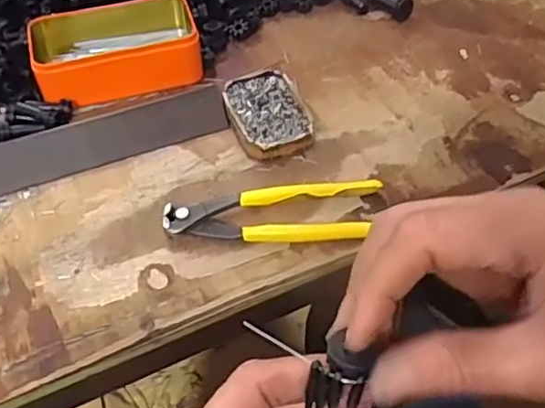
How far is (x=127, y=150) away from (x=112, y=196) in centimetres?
4.9

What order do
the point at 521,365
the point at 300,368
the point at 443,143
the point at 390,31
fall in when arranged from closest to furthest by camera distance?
the point at 521,365, the point at 300,368, the point at 443,143, the point at 390,31

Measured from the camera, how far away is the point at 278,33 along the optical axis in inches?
24.11

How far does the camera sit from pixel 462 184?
19.29 inches

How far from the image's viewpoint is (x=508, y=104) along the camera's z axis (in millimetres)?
540

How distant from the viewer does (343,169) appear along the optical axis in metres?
0.507

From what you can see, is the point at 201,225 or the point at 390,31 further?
the point at 390,31

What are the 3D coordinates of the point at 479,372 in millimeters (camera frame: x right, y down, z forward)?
(68, 56, 204)

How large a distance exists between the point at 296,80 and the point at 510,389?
0.408 metres

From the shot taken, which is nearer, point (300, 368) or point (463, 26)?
point (300, 368)

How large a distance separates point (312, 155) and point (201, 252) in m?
0.128

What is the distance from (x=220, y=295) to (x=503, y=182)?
24.0cm

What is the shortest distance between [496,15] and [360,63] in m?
0.156

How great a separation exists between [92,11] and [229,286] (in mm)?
302

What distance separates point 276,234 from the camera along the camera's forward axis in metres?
0.461

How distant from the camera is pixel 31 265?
448 mm

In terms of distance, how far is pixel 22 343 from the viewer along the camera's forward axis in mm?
410

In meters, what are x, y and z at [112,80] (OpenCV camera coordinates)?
(-0.141, -0.110, 0.553)

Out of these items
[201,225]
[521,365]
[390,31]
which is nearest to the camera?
[521,365]

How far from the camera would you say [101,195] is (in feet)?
1.610

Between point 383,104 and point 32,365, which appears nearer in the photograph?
point 32,365

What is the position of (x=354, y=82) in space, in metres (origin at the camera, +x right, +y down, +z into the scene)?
(0.074, -0.110, 0.568)

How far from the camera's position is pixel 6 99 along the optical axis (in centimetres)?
53.8
